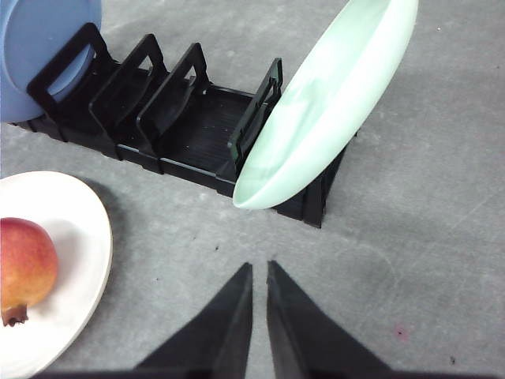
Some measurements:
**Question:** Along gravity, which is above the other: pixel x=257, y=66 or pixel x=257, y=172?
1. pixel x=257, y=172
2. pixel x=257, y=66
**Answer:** 1. pixel x=257, y=172

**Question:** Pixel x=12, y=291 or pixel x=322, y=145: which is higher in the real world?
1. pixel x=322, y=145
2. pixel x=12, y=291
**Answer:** 1. pixel x=322, y=145

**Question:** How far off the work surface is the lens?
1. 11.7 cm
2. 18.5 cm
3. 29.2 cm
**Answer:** 3. 29.2 cm

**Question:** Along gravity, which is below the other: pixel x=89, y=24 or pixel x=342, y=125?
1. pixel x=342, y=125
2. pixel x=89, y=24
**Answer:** 2. pixel x=89, y=24

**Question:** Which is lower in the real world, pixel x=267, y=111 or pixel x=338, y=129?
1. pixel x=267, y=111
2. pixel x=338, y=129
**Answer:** 1. pixel x=267, y=111

